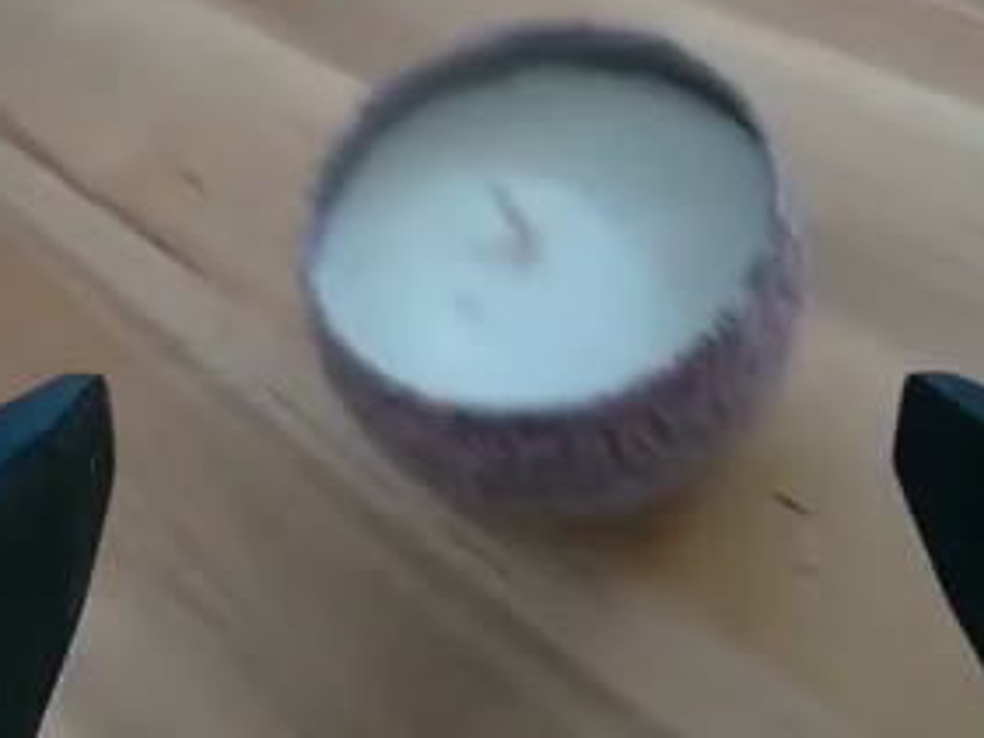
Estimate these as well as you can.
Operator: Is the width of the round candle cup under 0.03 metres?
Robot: No
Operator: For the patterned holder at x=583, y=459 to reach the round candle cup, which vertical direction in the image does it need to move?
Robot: Up
